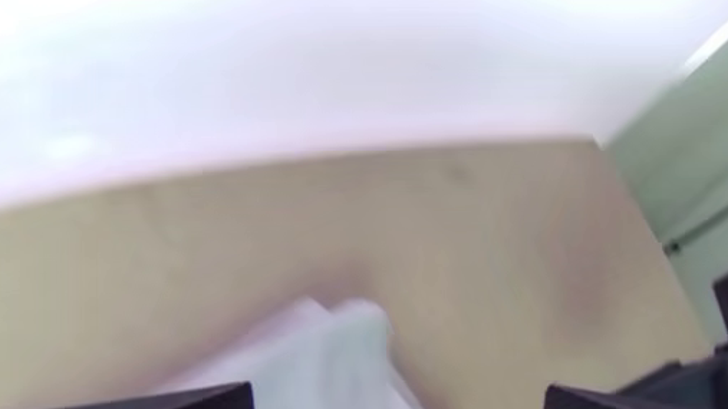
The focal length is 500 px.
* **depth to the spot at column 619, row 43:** 0.545 m
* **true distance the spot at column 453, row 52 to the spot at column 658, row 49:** 0.392 m
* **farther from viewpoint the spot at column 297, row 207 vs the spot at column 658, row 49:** The spot at column 658, row 49
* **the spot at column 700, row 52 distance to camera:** 0.675 m
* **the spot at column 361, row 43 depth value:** 0.376 m
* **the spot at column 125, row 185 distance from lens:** 0.341 m
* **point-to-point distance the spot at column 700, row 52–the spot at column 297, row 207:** 0.729 m
